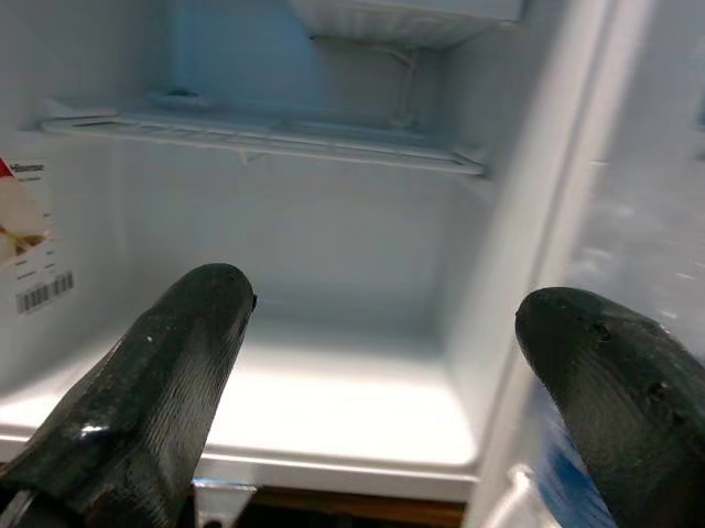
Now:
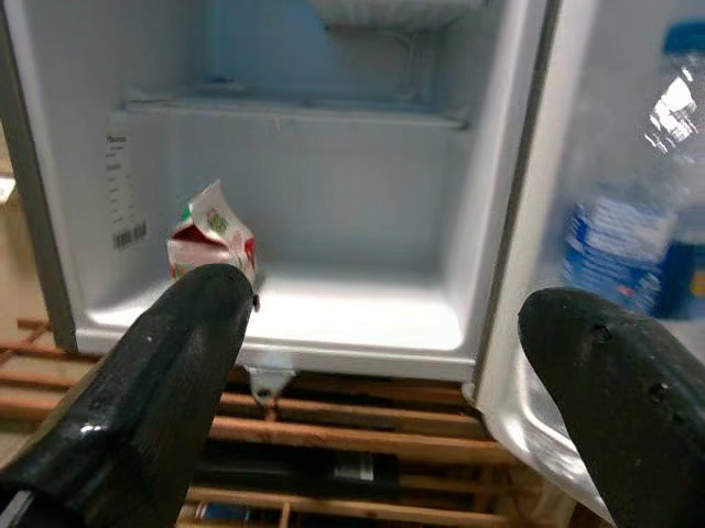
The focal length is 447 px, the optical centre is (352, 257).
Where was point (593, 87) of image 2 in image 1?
out of view
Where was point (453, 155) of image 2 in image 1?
[463, 204]
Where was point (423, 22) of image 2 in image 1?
[429, 39]
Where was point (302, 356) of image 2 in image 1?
[264, 469]
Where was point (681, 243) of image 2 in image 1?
out of view
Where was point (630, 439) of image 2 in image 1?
on the gripper
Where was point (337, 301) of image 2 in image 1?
[314, 382]
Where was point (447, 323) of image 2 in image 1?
[453, 422]
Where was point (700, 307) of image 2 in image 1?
out of view
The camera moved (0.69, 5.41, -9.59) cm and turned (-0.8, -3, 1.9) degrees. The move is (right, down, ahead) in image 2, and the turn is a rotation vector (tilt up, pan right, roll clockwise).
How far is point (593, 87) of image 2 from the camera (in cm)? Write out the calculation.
In image 1: out of view, so can't triangulate
Depth ~ 19.5 cm
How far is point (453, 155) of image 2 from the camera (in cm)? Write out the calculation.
In image 1: (463, 204)
Lens distortion: small
Corrected for the turn = (463, 204) rotated by (0.8, 3, -1.9) degrees = (486, 193)
Disparity in y = 193 - 155 = 38 px
Pixels from centre = 193 - 257 = -64 px
Depth = (focal length * move down - pixels from centre * move ahead) / disparity = (447 * 5.41 - (-64) * (-9.59)) / 38 = (2418.27 - 613.76) / 38 = 1804.51 / 38 = 47.5 cm
